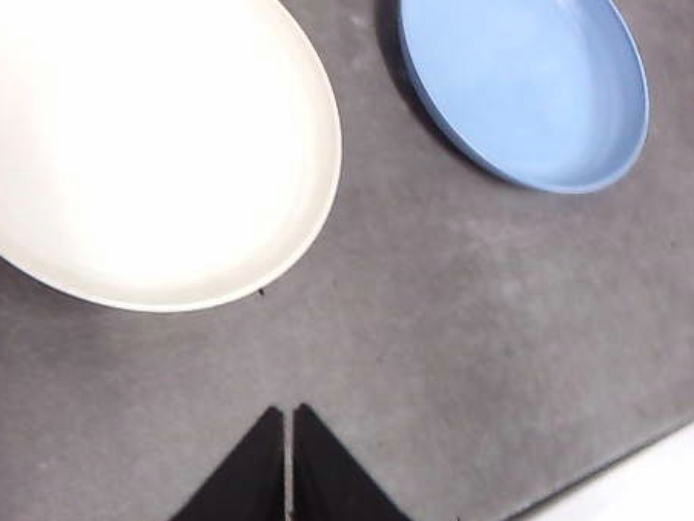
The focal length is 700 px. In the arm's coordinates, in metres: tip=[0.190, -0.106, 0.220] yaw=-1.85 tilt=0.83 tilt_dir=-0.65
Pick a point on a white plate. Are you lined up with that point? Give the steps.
White plate: at (126, 109)
Going straight down, the gripper lands at: (117, 503)
Error right in the picture ≈ -0.015 m
Error up in the picture ≈ 0.183 m
Picture right, in the arm's axes = (cos(yaw), sin(yaw)) = (cos(-1.85), sin(-1.85)) = (-0.276, -0.961)
Picture up, in the arm's axes = (-sin(yaw), cos(yaw)) = (0.961, -0.276)
Move = error right * picture right + error up * picture up = -0.015 * (-0.276, -0.961) + 0.183 * (0.961, -0.276) = (0.180, -0.036) m
Target = tip + move = (0.190, -0.106) + (0.180, -0.036) = (0.370, -0.142) m
Distance to move = sqrt(0.180^2 + (-0.036)^2) = 0.184 m
Lined up (within 0.02 m)? 0.184 >= 0.02, so no
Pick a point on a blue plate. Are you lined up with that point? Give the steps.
Blue plate: at (524, 51)
Going straight down, the gripper lands at: (117, 503)
Error right in the picture ≈ 0.249 m
Error up in the picture ≈ 0.300 m
Picture right, in the arm's axes = (cos(yaw), sin(yaw)) = (cos(-1.85), sin(-1.85)) = (-0.276, -0.961)
Picture up, in the arm's axes = (-sin(yaw), cos(yaw)) = (0.961, -0.276)
Move = error right * picture right + error up * picture up = 0.249 * (-0.276, -0.961) + 0.300 * (0.961, -0.276) = (0.220, -0.322) m
Target = tip + move = (0.190, -0.106) + (0.220, -0.322) = (0.410, -0.428) m
Distance to move = sqrt(0.220^2 + (-0.322)^2) = 0.390 m
Lined up (within 0.02 m)? 0.390 >= 0.02, so no
